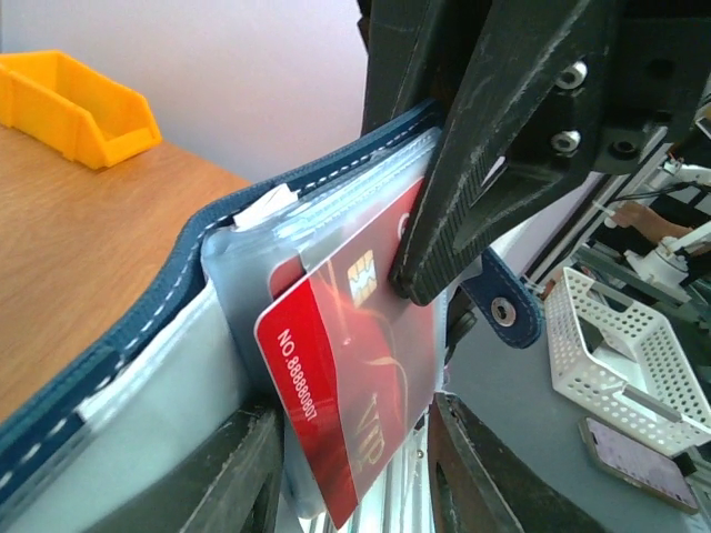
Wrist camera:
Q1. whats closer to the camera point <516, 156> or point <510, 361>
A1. point <516, 156>

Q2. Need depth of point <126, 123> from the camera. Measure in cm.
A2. ~63.6 centimeters

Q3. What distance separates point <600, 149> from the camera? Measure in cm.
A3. ~12.9 centimeters

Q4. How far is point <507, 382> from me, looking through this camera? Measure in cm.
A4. ~61.5 centimeters

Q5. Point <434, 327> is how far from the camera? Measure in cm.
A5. ~12.6 centimeters

